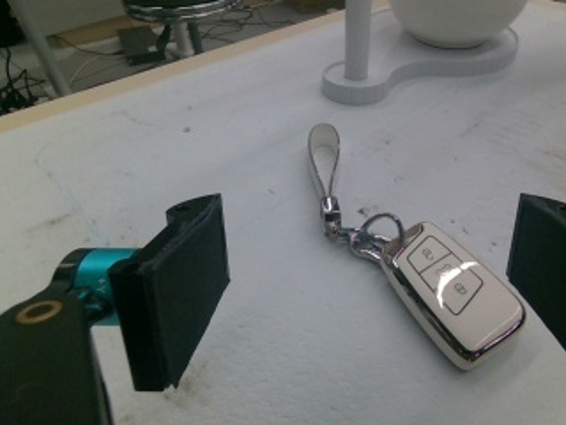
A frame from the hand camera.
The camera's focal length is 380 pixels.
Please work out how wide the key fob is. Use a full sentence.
The width across the key fob works out to 4 centimetres.

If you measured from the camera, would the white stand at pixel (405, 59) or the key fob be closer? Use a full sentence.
Between the white stand at pixel (405, 59) and the key fob, the lens is nearest to the key fob.

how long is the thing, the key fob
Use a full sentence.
The overall length of the key fob works out to 6 centimetres.

